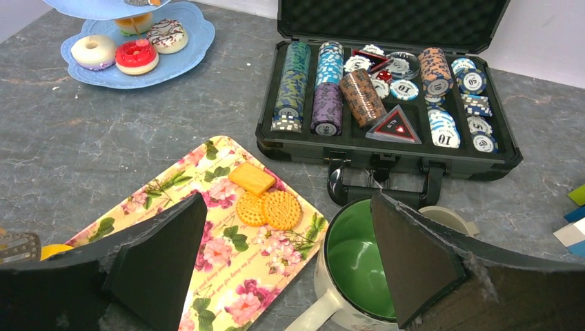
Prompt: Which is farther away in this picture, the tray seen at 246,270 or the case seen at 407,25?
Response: The case

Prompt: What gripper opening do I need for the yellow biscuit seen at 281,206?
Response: 1.9 in

